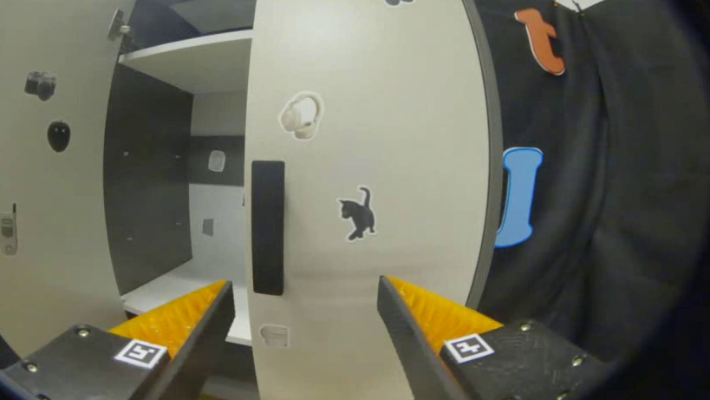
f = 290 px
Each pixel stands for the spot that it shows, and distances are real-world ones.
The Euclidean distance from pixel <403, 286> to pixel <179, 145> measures 0.53 m.
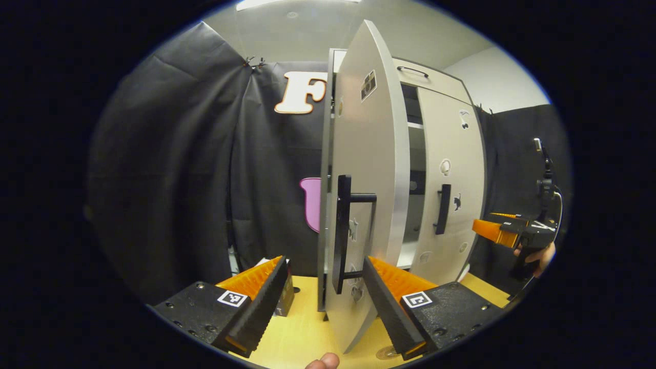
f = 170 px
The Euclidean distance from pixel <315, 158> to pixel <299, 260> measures 0.54 m.
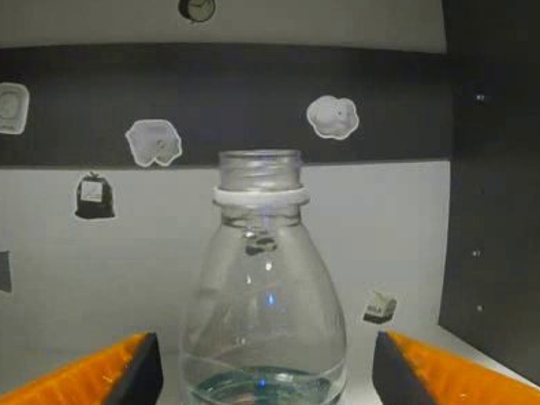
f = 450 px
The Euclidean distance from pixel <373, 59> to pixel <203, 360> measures 0.34 m.
